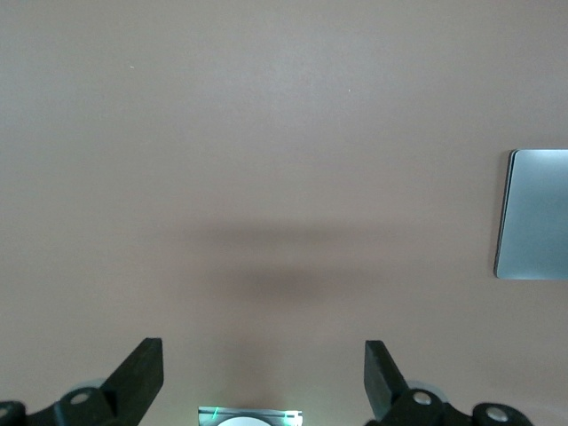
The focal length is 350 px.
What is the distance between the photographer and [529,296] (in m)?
0.571

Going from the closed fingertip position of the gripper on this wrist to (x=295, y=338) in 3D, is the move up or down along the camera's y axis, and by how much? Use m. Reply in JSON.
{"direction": "down", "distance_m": 0.151}

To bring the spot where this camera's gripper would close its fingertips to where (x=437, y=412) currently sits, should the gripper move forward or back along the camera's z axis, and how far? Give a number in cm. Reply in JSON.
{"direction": "back", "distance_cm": 6.6}

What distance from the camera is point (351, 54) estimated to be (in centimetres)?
50.0

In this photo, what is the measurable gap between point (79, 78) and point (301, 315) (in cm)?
51.6

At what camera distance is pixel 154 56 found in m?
0.509

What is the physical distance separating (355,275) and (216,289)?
0.237 metres

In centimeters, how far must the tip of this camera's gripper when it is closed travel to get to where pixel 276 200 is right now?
39.5

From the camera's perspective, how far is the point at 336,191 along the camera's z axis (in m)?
0.543

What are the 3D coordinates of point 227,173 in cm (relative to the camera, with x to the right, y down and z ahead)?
(-9.3, -6.9, 54.3)

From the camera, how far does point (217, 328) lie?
0.602 meters

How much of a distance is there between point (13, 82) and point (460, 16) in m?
0.670

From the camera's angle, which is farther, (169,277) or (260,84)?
(169,277)

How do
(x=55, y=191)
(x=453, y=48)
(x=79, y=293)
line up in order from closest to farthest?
(x=453, y=48) → (x=55, y=191) → (x=79, y=293)

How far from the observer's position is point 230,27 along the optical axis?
497 mm

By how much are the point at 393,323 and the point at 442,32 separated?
461 mm

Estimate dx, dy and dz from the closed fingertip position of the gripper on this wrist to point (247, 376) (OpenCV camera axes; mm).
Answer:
(-62, 227, 456)

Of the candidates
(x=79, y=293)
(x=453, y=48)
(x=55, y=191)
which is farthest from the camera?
(x=79, y=293)

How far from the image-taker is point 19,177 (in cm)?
55.6

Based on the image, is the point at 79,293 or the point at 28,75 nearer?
the point at 28,75

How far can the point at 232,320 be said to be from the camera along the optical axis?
1.961 ft

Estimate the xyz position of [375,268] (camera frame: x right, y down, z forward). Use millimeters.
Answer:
(147, 85, 569)

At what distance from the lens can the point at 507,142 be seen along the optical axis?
0.519 metres

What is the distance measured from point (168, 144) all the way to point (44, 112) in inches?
7.81

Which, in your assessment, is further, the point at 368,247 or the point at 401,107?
the point at 368,247

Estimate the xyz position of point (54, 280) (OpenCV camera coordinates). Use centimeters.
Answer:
(-40.4, 11.0, 59.3)

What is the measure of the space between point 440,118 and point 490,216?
0.178m
